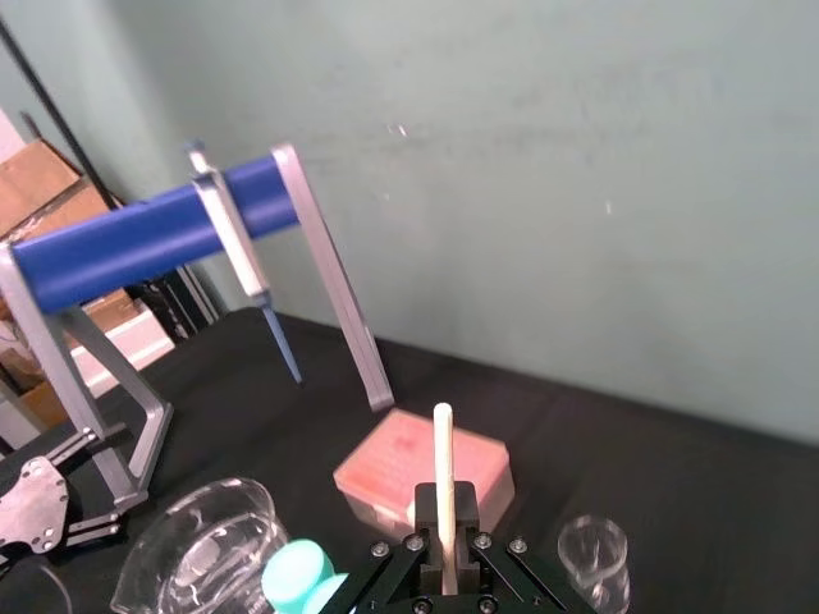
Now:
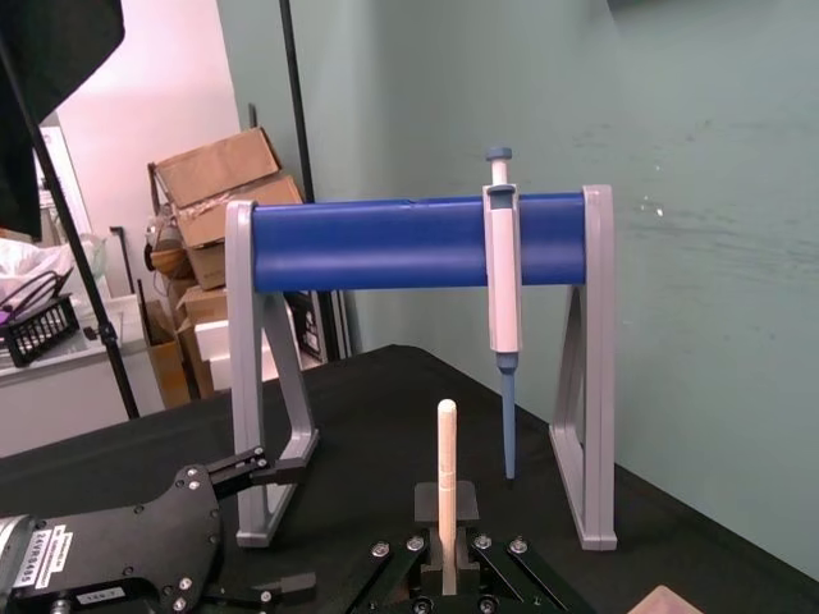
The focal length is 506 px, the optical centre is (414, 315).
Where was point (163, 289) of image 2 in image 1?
[10, 335]
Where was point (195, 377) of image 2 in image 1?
hidden
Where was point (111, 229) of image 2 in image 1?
out of view
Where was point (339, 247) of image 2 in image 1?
[100, 256]
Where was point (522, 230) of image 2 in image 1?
[236, 199]
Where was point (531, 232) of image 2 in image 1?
[246, 196]
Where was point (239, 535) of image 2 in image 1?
[116, 501]
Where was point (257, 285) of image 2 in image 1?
[44, 309]
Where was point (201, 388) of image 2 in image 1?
hidden
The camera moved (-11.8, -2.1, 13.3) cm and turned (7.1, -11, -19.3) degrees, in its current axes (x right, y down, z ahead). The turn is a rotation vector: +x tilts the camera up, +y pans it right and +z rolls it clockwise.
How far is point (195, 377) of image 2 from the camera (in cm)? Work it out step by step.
Same point in image 1: hidden, so can't triangulate
Estimated depth ≈ 198.1 cm
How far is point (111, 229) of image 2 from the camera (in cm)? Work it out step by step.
Same point in image 1: out of view, so can't triangulate
Estimated depth ≈ 221.7 cm
